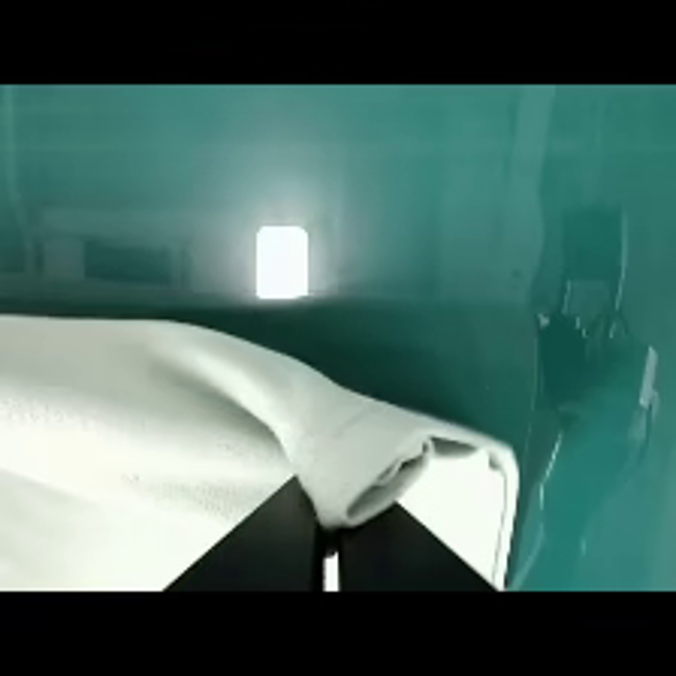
<question>Of the point at [255, 544] and the point at [327, 490], is the latter farther from the camera? (yes/no)</question>
<answer>Yes</answer>
<question>From where this photo was taken, how far away is the point at [445, 411] in meters? Leave out the unit.</question>
<answer>0.220</answer>
<question>distance from camera to the point at [372, 523] in meters? Leave out the unit.</question>
<answer>0.127</answer>
<question>From where this photo was taken, how far away is the point at [255, 550] in meters? Leave out the unit.</question>
<answer>0.116</answer>
<question>What's the distance from my viewpoint to the point at [366, 541] in meters? Leave out the unit.</question>
<answer>0.121</answer>
<question>How far from the camera would you say the point at [227, 562] is in meters? Leave out the unit.</question>
<answer>0.112</answer>
